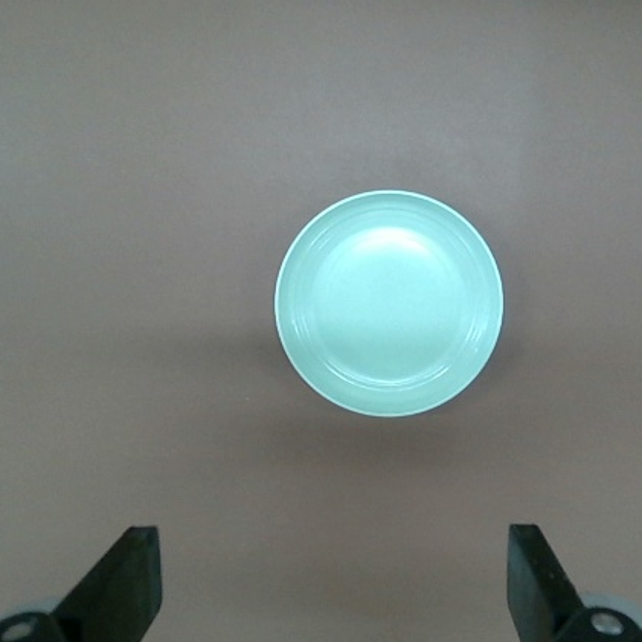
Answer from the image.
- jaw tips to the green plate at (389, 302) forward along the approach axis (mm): 373
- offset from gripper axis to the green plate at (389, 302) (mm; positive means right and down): (25, -40)
